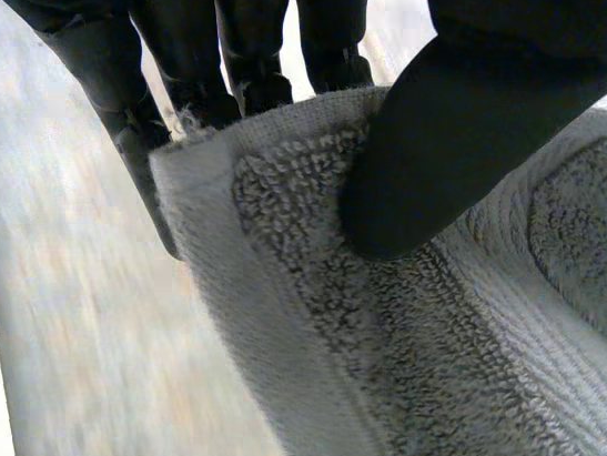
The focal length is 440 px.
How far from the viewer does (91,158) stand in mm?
566

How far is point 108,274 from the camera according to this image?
1.704 feet

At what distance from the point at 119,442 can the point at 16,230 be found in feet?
0.930

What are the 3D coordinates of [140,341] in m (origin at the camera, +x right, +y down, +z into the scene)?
(-0.187, 0.130, 0.498)

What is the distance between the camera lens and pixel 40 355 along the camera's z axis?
0.493 metres

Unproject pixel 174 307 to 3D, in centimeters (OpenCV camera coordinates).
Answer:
(-15.0, 9.4, 50.9)

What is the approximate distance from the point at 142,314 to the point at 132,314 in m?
0.012

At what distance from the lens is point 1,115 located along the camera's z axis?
0.582 m

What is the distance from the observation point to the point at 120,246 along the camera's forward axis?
529mm

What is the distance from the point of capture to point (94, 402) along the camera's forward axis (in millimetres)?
478

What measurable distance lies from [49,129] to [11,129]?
4.8 cm

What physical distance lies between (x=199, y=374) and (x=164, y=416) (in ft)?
0.187

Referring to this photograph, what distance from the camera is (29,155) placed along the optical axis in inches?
22.27

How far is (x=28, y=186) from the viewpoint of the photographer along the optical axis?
21.79 inches

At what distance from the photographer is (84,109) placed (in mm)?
587

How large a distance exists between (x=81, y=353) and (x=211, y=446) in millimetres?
182

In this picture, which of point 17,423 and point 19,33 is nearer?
point 17,423

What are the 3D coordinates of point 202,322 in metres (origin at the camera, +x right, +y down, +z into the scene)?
(-0.117, 0.110, 0.506)

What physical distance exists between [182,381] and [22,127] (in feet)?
1.285
